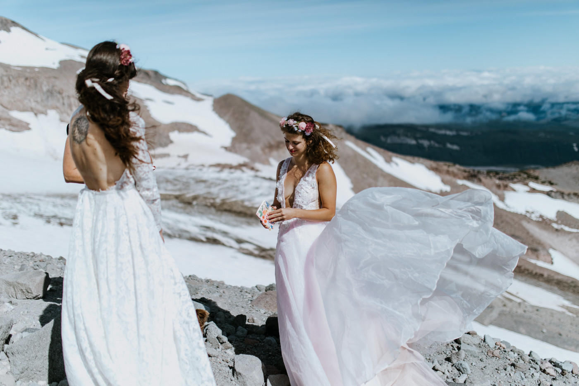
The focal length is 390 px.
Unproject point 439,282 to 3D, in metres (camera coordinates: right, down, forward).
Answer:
(1.47, 0.88, 3.78)

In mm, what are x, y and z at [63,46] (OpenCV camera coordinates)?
(-20232, -13106, 34500)

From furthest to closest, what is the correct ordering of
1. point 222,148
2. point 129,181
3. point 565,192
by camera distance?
point 565,192
point 222,148
point 129,181

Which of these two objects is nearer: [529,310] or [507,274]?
[507,274]

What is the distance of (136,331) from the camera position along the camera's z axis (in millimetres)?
2592

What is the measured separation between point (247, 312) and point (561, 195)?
42356 mm

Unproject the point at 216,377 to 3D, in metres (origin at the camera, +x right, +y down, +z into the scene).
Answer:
(-0.67, 1.67, 3.49)

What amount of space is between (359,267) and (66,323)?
2.25 m

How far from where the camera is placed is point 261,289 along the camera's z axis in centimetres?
718

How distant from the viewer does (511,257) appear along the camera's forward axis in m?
3.64

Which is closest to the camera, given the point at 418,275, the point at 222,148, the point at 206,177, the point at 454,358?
the point at 418,275

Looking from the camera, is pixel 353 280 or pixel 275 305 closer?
pixel 353 280

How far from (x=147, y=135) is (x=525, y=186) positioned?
145 feet

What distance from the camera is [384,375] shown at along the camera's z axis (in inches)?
132

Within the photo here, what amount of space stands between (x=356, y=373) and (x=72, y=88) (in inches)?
1192

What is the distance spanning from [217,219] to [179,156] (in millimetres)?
12328

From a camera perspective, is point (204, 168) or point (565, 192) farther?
point (565, 192)

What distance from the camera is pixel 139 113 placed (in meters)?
2.68

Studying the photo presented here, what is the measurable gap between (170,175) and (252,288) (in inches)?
646

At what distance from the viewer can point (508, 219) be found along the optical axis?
31.0 m

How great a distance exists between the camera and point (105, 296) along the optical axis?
2.60 m

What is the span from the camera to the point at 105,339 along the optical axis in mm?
2598

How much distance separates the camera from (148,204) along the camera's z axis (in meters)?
2.66
